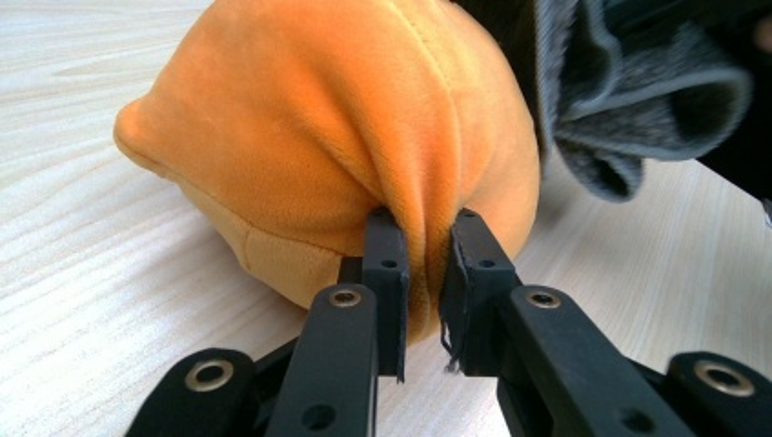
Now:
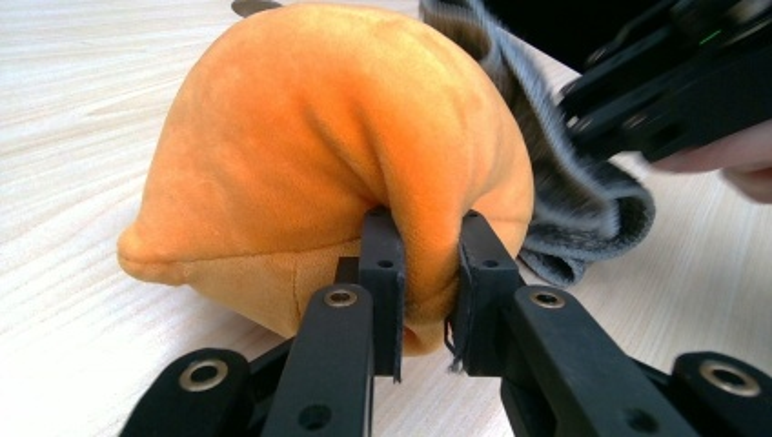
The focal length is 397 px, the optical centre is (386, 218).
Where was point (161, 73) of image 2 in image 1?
[137, 38]
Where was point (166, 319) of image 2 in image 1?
[150, 297]
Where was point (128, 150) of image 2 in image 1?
[102, 115]
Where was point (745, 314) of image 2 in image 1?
[720, 303]
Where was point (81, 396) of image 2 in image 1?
[50, 380]
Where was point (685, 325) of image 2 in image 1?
[669, 312]
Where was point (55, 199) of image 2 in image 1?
[16, 163]
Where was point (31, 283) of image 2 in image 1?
out of view
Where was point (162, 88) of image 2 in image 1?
[140, 53]
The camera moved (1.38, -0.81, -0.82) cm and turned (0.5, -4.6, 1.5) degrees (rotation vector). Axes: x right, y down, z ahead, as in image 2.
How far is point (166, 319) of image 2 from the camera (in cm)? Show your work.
In image 1: (150, 297)
Lens distortion: small
With the camera's turn undone = (150, 297) rotated by (-0.5, 4.6, -1.5) degrees = (193, 303)
Shift in x = 193 - 166 = 27 px
Pixels from centre = 193 - 386 = -193 px
Depth = (focal length × move right - pixels from centre × move ahead) / shift = (397 × 1.38 - (-193) × (-0.82)) / 27 = (547.86 - 158.26) / 27 = 389.6 / 27 = 14.4 cm
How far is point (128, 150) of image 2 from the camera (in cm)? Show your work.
In image 1: (102, 115)
Lens distortion: small
With the camera's turn undone = (102, 115) rotated by (-0.5, 4.6, -1.5) degrees = (146, 131)
Shift in y = 131 - 150 = -19 px
Pixels from centre = 131 - 218 = -87 px
Depth = (focal length × move down - pixels from centre × move ahead) / shift = (397 × (-0.81) - (-87) × (-0.82)) / (-19) = (-321.57 - 71.34) / (-19) = -392.91 / (-19) = 20.7 cm
